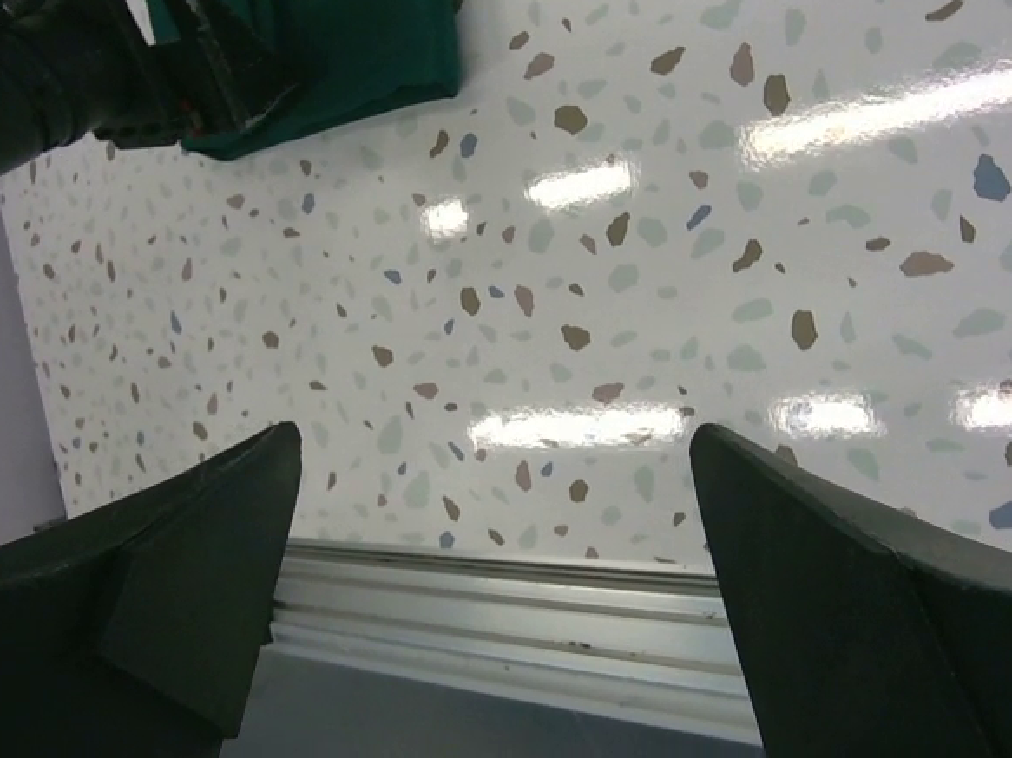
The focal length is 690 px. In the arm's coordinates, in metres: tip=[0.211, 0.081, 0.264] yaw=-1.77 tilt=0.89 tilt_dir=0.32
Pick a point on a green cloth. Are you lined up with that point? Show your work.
Green cloth: pixel (351, 2)
Where the gripper would land if it went straight down: (746, 330)
Gap right in the picture ≈ -0.235 m
Gap up in the picture ≈ 0.193 m
Picture right, in the arm's axes = (cos(yaw), sin(yaw)) = (cos(-1.77), sin(-1.77)) = (-0.198, -0.980)
Picture up, in the arm's axes = (-sin(yaw), cos(yaw)) = (0.980, -0.198)
Move = gap right × picture right + gap up × picture up = -0.235 × (-0.198, -0.980) + 0.193 × (0.980, -0.198) = (0.236, 0.192) m
New position = tip + move = (0.211, 0.081) + (0.236, 0.192) = (0.447, 0.273) m
Distance to move = √(0.236² + 0.192²) = 0.304 m
Lined up (within 0.02 m)? 0.304 ≥ 0.02, so no
